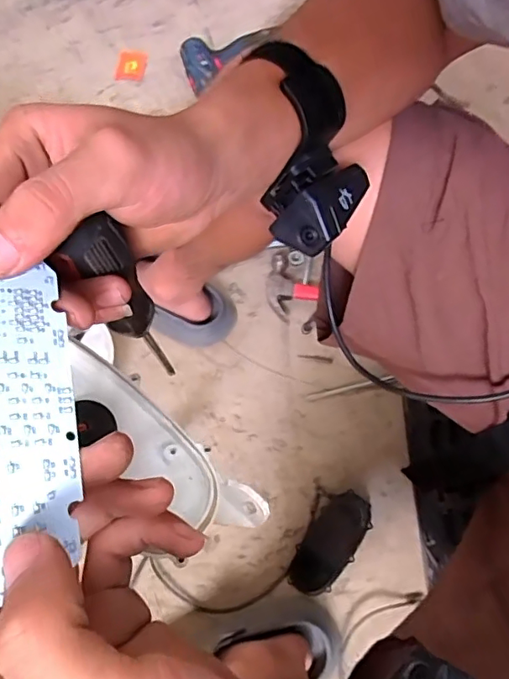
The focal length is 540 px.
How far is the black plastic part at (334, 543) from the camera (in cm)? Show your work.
Opposite edges: (357, 493), (301, 592)
Physical size ≈ 13.6 cm
Size in the image = √((357 - 301)² + (592 - 493)²) = 114 px
Distance from the camera = focal length × physical size / size in the image = 540 × 13.6 / 114 = 64.4 cm
